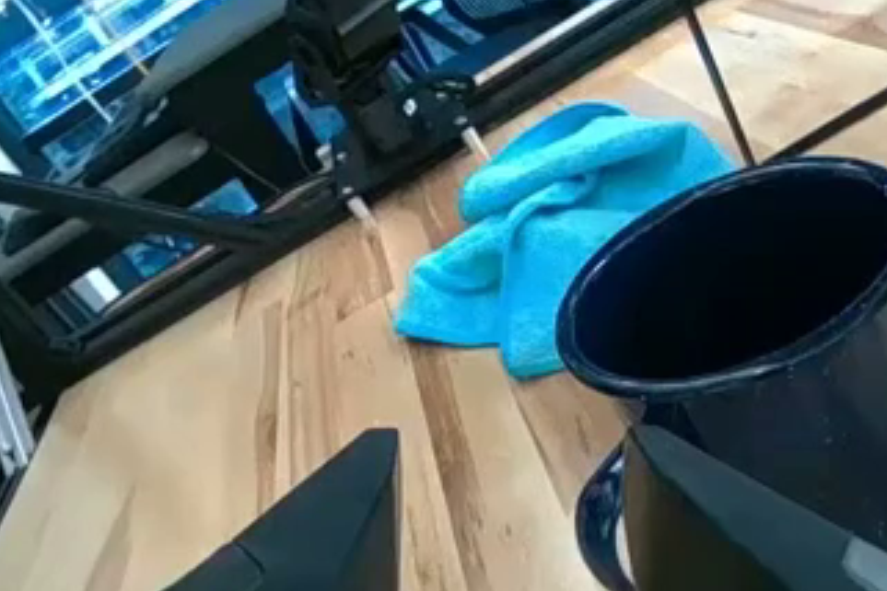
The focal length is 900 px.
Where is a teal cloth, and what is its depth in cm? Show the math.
Location: (601, 161)
Edges: (454, 343), (647, 119)
Span in pixels = sqrt((647 - 454)**2 + (343 - 119)**2) = 296 px
Real span ~ 16.1 cm
Depth = focal length * real span / span in pixels = 900 * 16.1 / 296 = 49.0 cm
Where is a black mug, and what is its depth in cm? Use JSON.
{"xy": [747, 324], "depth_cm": 30.1}
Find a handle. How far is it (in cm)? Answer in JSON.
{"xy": [601, 498], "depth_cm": 23.7}
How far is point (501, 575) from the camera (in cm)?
32.9
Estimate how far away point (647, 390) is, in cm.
22.6
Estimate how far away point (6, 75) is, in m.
3.507
